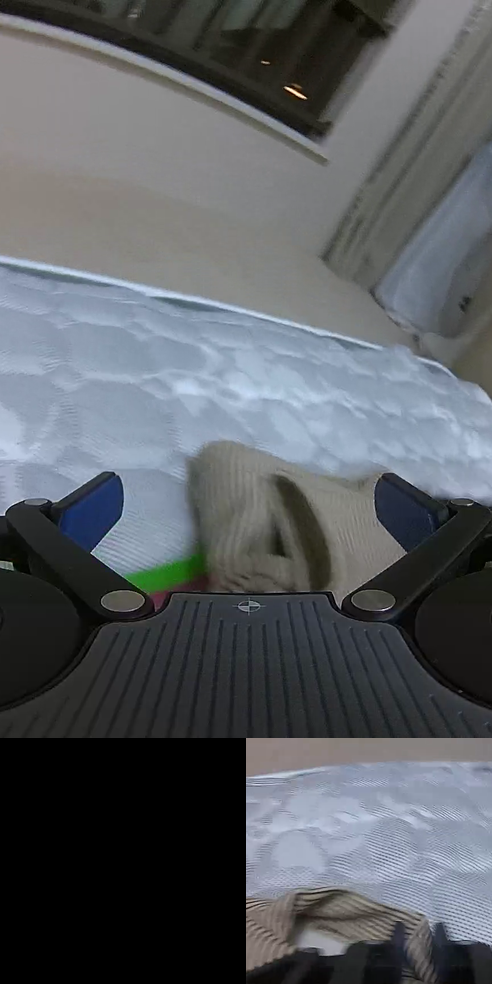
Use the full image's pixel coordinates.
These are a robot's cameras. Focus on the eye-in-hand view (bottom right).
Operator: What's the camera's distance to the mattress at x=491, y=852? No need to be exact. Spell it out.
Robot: Nine inches
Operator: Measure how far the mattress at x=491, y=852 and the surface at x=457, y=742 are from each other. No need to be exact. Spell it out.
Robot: Twenty-nine inches
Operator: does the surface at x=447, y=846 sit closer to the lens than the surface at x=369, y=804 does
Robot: Yes
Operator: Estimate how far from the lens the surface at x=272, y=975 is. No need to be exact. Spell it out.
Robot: Three inches
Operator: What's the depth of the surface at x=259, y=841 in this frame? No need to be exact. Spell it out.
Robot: Ten inches
